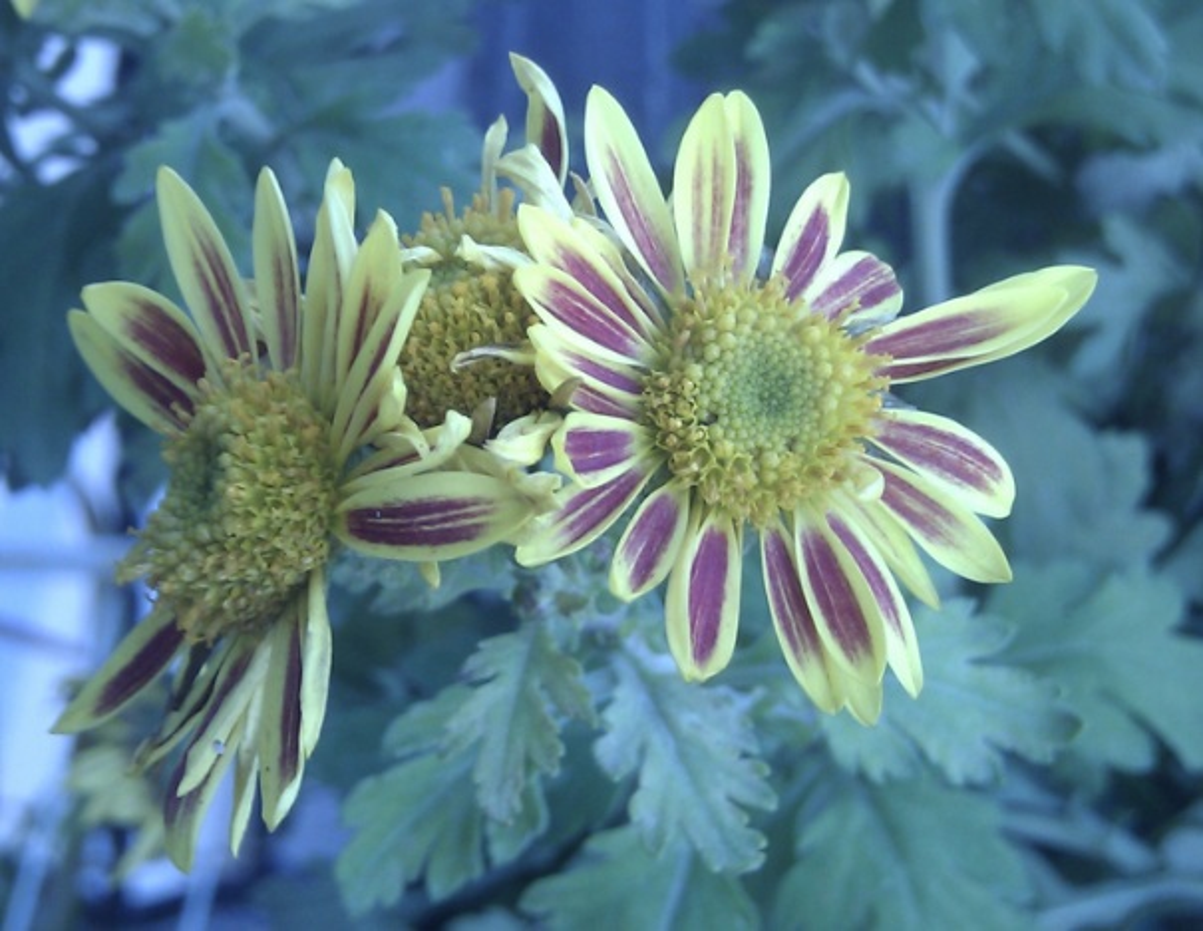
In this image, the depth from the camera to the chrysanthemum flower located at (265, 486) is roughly 13.5 centimeters.
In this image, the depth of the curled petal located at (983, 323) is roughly 13.7 centimeters.
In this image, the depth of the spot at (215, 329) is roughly 14.2 centimeters.
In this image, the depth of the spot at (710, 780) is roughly 15.2 centimeters.
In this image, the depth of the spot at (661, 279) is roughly 13.9 centimeters.
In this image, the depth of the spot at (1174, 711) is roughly 19.9 centimeters.
